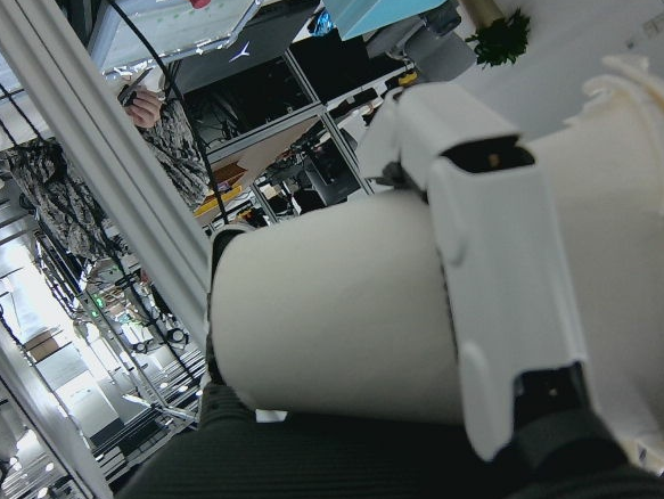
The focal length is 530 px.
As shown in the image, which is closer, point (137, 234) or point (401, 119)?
point (401, 119)

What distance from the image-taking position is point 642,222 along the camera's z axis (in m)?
0.10

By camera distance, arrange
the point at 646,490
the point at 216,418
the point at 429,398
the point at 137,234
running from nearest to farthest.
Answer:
the point at 646,490
the point at 429,398
the point at 216,418
the point at 137,234

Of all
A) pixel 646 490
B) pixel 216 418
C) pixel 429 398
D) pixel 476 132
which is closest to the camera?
pixel 646 490

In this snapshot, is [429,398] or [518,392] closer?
[518,392]

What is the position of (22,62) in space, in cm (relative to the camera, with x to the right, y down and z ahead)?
(-25.7, -15.5, 43.8)

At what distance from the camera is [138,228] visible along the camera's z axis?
0.43 metres

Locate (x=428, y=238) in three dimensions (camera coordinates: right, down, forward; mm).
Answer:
(21, -2, 114)

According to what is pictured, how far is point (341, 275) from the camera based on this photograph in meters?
0.12

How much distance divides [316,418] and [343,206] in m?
0.05

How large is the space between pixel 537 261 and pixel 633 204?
31 mm

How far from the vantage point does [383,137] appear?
12.7 centimetres

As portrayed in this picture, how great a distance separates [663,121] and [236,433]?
0.367 feet

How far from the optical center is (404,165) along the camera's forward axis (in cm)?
11.6

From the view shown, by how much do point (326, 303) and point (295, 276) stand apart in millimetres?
12

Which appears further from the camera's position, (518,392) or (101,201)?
(101,201)

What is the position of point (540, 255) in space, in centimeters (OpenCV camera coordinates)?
(3.4, 0.1, 8.5)

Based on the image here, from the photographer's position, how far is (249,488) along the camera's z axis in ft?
0.36

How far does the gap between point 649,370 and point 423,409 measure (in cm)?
4.7

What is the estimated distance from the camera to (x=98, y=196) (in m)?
0.44

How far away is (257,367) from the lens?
12.7 cm

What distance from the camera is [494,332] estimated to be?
0.09 metres

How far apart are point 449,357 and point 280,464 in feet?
0.14
